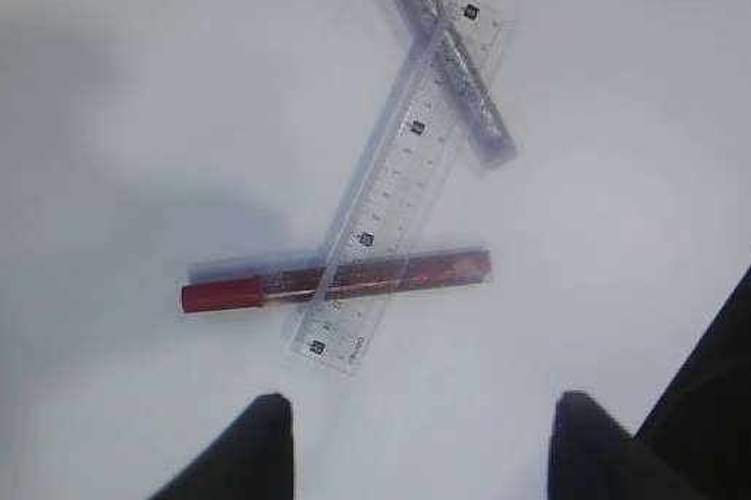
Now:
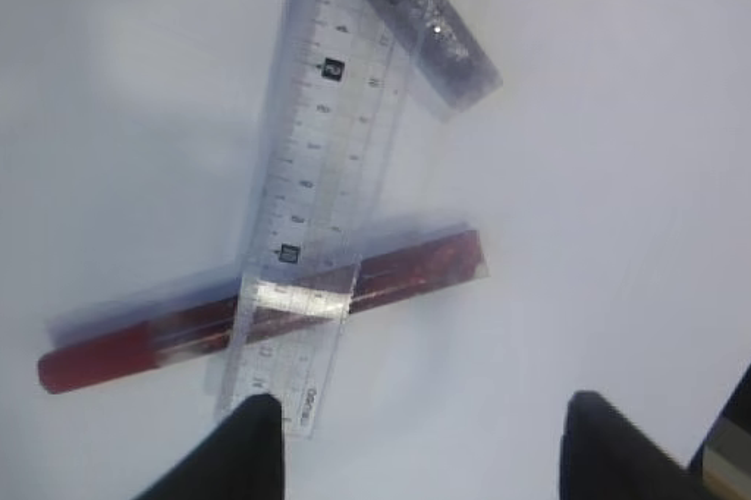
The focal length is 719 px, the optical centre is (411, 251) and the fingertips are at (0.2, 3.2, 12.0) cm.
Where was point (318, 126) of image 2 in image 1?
[401, 160]
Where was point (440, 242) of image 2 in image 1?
[463, 254]
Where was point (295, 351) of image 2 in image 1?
[355, 310]
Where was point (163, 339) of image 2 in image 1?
[268, 286]
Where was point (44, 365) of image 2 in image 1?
[185, 292]
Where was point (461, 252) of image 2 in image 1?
[476, 263]
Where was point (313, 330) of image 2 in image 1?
[370, 296]
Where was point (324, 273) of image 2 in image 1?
[386, 259]
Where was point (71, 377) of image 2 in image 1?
[201, 303]
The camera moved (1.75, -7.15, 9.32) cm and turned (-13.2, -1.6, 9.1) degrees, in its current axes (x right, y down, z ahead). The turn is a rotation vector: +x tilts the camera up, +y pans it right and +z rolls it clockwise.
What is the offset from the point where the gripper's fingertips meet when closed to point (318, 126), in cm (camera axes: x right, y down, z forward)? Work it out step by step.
Match in image 1: (401, 160)
Lens distortion: small
With the camera's turn undone = (401, 160) rotated by (13.2, 1.6, -9.1) degrees = (392, -14)
Disparity in y = -14 − 126 = -140 px
Pixels from centre = -14 − 251 = -265 px
Depth = (focal length × move down − pixels from centre × move ahead) / disparity = (719 × (-7.15) − (-265) × 9.32) / (-140) = (-5140.85 − (-2469.8)) / (-140) = -2671.05 / (-140) = 19.1 cm
Right of the camera = (x − centre x) × depth / focal length = (318 − 411) × 19.1 / 719 = -2.5 cm
Down from the camera = (y − centre y) × depth / focal length = (126 − 251) × 19.1 / 719 = -3.3 cm
Offset = (right, down, depth) − fingertips = (-2.5, -3.3, 19.1) − (0.2, 3.2, 12.0) = (-2.7, -6.5, 7.1) cm
Between the fingers? no
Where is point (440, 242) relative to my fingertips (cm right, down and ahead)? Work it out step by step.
Match in image 1: (463, 254)
Lens distortion: small
With the camera's turn undone = (463, 254) rotated by (13.2, 1.6, -9.1) degrees = (471, 76)
Disparity in y = 76 − 242 = -166 px
Pixels from centre = 76 − 251 = -175 px
Depth = (focal length × move down − pixels from centre × move ahead) / disparity = (719 × (-7.15) − (-175) × 9.32) / (-166) = (-5140.85 − (-1631)) / (-166) = -3509.85 / (-166) = 21.1 cm
Right of the camera = (x − centre x) × depth / focal length = (440 − 411) × 21.1 / 719 = 0.9 cm
Down from the camera = (y − centre y) × depth / focal length = (242 − 251) × 21.1 / 719 = -0.3 cm
Offset = (right, down, depth) − fingertips = (0.9, -0.3, 21.1) − (0.2, 3.2, 12.0) = (0.7, -3.5, 9.1) cm
Between the fingers? no
